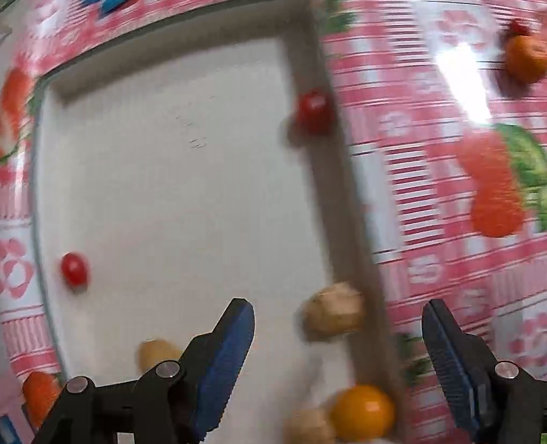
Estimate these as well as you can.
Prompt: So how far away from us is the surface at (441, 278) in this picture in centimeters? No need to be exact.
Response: 18 cm

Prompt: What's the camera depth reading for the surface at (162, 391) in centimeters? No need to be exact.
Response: 7 cm

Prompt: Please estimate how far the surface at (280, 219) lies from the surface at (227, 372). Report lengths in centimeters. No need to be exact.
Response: 12 cm

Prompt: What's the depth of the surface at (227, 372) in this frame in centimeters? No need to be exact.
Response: 9 cm

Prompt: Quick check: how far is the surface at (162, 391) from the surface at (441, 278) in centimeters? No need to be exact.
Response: 17 cm

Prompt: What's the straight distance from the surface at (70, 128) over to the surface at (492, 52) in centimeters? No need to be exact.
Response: 34 cm

